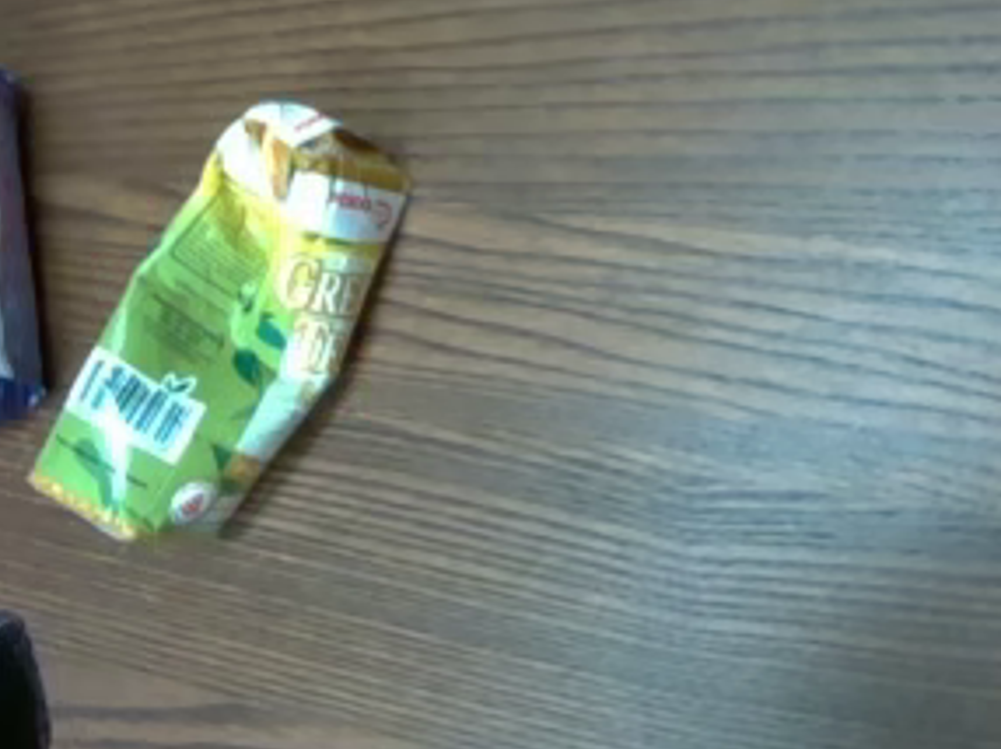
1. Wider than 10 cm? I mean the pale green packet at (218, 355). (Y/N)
N
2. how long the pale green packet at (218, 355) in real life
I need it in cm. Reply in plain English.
The longest visible dimension of the pale green packet at (218, 355) is 13.2 cm.
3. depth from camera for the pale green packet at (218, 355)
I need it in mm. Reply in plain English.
The estimated depth of the pale green packet at (218, 355) from the camera is 336 mm.
